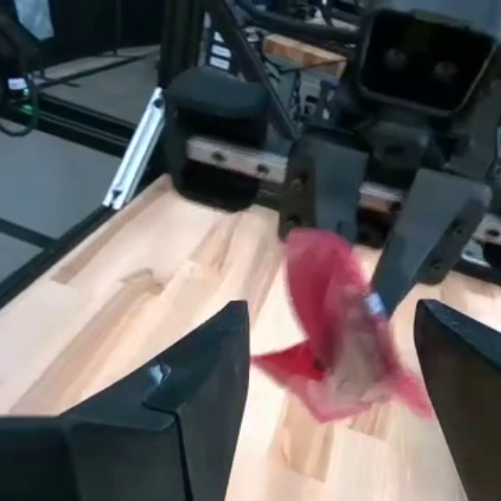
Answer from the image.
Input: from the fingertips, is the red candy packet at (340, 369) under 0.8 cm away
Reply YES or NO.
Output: NO.
